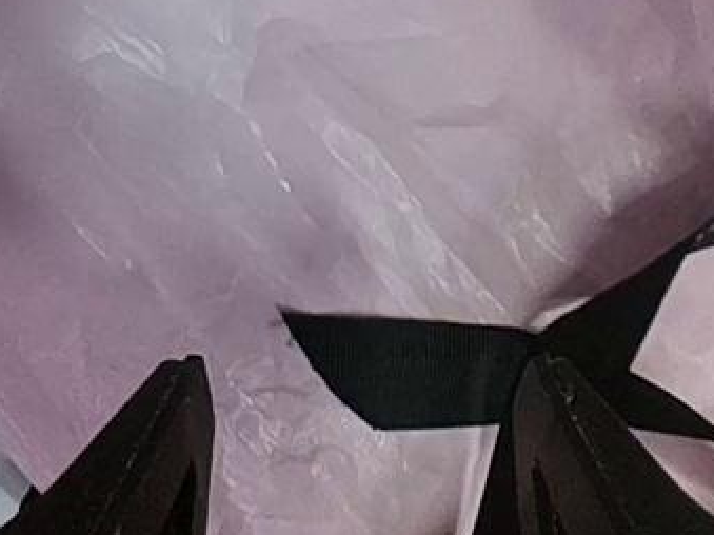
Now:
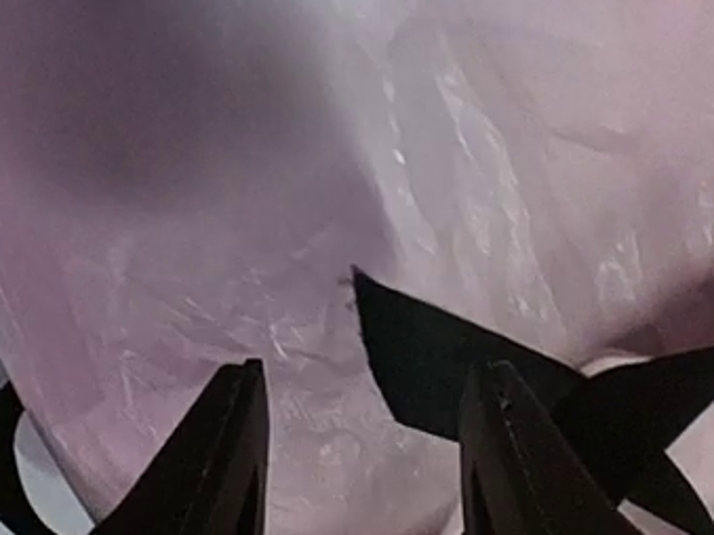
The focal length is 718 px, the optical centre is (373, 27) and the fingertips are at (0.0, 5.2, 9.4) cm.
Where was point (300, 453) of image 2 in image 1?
[292, 478]
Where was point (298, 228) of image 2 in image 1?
[217, 276]
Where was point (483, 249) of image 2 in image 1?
[389, 246]
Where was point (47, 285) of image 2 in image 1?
[30, 383]
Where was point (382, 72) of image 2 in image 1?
[245, 116]
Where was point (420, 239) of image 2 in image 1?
[328, 253]
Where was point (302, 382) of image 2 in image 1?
[272, 415]
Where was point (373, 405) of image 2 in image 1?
[343, 415]
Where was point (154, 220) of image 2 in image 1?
[91, 301]
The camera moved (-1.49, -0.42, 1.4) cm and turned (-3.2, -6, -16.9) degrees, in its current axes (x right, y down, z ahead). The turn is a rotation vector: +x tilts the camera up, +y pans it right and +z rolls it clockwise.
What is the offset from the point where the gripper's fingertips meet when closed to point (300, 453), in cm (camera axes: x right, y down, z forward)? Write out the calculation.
In image 1: (292, 478)
Lens distortion: noticeable, but triangulation still works here
Corrected for the turn = (292, 478) rotated by (3.2, 6, 16.9) degrees = (252, 388)
Parallax in y = 388 - 453 = -65 px
Pixels from centre = 388 - 27 = 361 px
Depth = (focal length · move down - pixels from centre · move ahead) / parallax = (718 · (-0.42) - 361 · 1.4) / (-65) = (-301.56 - 505.4) / (-65) = -806.96 / (-65) = 12.4 cm
Right of the camera ≈ -1.5 cm
Down from the camera ≈ 8.4 cm
From the fingertips = (right, down, depth) - fingertips = (-1.5, 8.4, 12.4) - (0.0, 5.2, 9.4) = (-1.5, 3.2, 3.0) cm
Between the fingers? no
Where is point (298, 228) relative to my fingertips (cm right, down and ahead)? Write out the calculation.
In image 1: (217, 276)
Lens distortion: too large to triangulate
Estimated depth ≈ 12.2 cm
Right of the camera = (x - centre x) · depth / focal length = (298 - 373) · 12.2 / 718 = -1.3 cm
Down from the camera = (y - centre y) · depth / focal length = (228 - 27) · 12.2 / 718 = 3.4 cm
From the fingertips = (right, down, depth) - fingertips = (-1.3, 3.4, 12.2) - (0.0, 5.2, 9.4) = (-1.3, -1.8, 2.8) cm
Between the fingers? no
